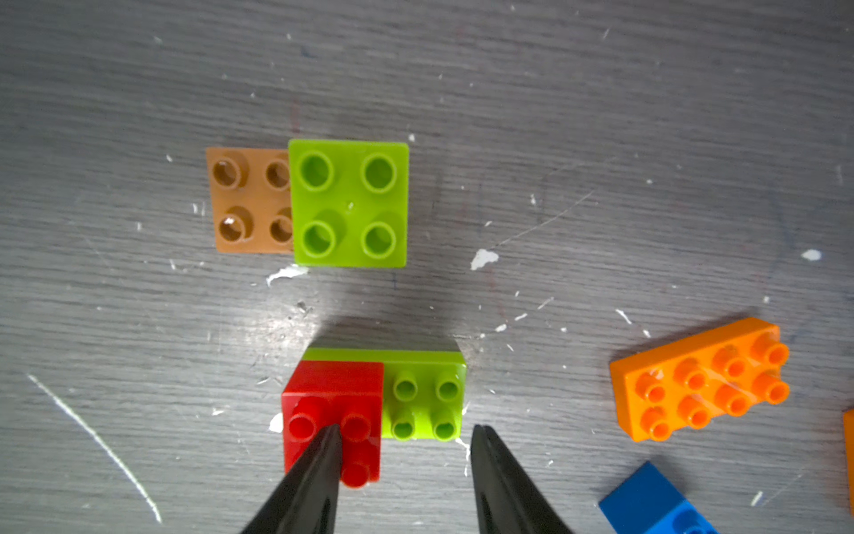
sideways and up-down fingertip shift to the red brick @ <332, 406> = Left 3 cm; up 1 cm
fingertip move to the lime green square brick @ <348, 204> = Left 2 cm; up 7 cm; forward 1 cm
the brown plate @ <247, 200> left/right from fingers = Left 5 cm
